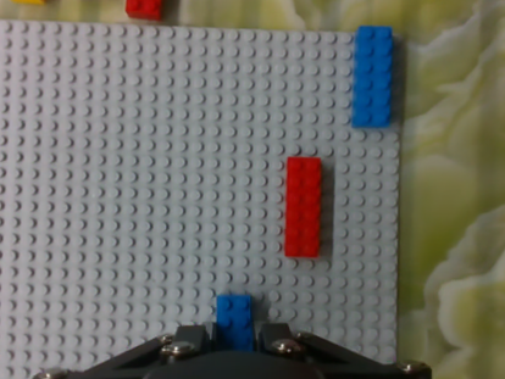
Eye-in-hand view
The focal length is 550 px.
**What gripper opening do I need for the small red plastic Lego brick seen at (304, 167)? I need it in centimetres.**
1.6 cm

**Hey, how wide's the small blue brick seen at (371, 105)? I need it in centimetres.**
1.7 cm

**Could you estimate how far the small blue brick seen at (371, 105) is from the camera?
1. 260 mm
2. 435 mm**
1

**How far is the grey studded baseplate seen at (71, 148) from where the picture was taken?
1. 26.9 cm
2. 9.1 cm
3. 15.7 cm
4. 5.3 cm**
1

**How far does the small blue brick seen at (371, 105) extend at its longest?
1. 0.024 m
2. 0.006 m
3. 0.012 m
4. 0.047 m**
4

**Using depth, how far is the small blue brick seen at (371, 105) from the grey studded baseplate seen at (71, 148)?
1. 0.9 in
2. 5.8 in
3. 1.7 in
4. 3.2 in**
2

